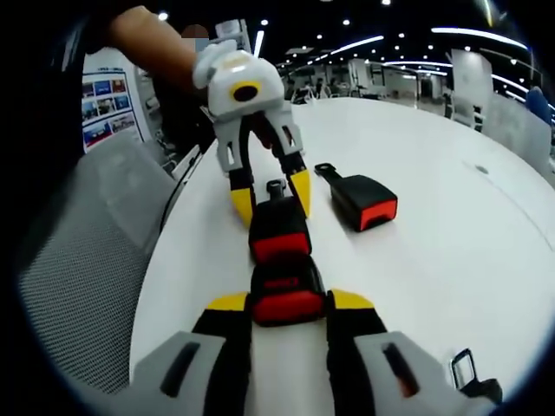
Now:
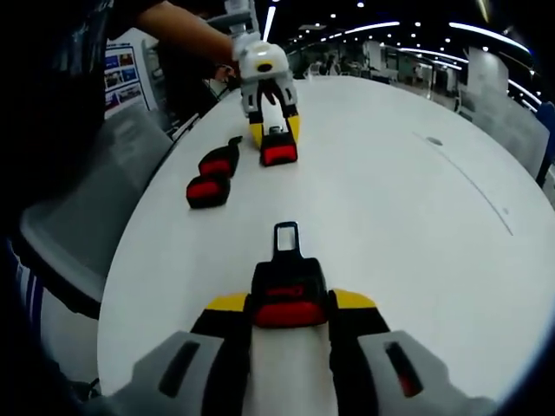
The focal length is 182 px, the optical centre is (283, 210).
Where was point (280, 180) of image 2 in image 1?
[387, 255]
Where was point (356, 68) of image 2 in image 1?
[346, 88]
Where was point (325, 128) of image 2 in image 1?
[384, 165]
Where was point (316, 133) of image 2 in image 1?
[380, 173]
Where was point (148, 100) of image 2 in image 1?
[142, 131]
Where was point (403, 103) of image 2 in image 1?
[422, 123]
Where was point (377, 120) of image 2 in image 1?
[421, 148]
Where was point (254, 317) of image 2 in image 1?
on the gripper
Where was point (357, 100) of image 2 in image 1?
[382, 124]
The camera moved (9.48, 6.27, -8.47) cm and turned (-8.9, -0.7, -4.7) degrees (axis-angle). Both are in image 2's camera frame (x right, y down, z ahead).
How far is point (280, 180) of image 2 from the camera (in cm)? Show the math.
Same point in image 1: (387, 255)
Lens distortion: too large to triangulate
Estimated depth ~ 22.7 cm
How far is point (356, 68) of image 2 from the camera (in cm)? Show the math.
Same point in image 1: (346, 88)
Lens distortion: too large to triangulate
Estimated depth ~ 380.1 cm
